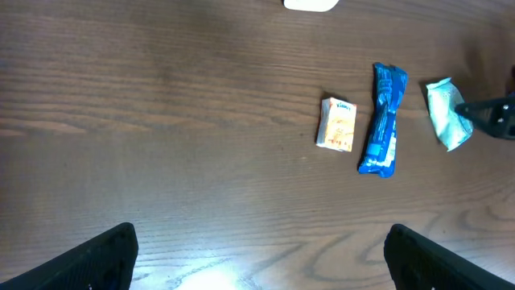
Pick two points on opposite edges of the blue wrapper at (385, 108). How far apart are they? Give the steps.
Actual size ≈ 18.8 cm
Edges: (375, 173), (392, 67)
Size in the image = √((392 − 375)² + (173 − 67)²) = 107 px
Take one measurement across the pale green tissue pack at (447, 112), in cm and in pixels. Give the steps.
Actual size ≈ 12.5 cm
Edges: (437, 83), (459, 144)
Size in the image = √((459 − 437)² + (144 − 83)²) = 65 px
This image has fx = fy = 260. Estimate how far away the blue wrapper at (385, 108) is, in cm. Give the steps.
Distance = focal length × actual size ÷ size in the image = 260 × 18.8 ÷ 107 = 45.7 cm
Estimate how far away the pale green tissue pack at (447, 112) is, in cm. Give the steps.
Distance = focal length × actual size ÷ size in the image = 260 × 12.5 ÷ 65 = 50.0 cm
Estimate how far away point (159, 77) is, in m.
0.347
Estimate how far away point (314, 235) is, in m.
0.404
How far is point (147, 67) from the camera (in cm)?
34.4
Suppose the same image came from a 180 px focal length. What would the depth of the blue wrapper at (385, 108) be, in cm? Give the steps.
Distance = focal length × actual size ÷ size in the image = 180 × 18.8 ÷ 107 = 31.6 cm
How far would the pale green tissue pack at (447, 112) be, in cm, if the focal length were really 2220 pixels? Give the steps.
Distance = focal length × actual size ÷ size in the image = 2220 × 12.5 ÷ 65 = 426.9 cm
